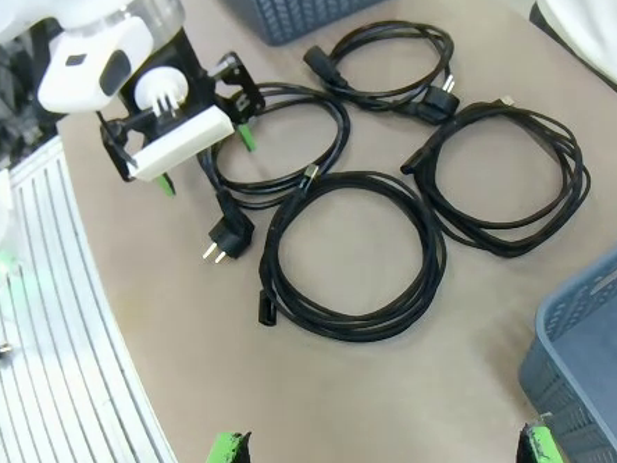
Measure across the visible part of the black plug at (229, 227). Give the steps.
True span ≈ 3.6 cm
Opposite edges: (215, 224), (252, 232)
Span in pixels = √((252 − 215)² + (232 − 224)²) = 38 px
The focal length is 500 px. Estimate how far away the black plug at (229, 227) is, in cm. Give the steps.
Distance = focal length × true span / span in pixels = 500 × 3.6 / 38 = 47.4 cm
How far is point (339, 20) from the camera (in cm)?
59.1
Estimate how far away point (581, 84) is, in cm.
52.1
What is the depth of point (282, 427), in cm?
40.9
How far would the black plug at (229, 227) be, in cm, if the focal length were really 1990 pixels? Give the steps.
Distance = focal length × true span / span in pixels = 1990 × 3.6 / 38 = 188.5 cm
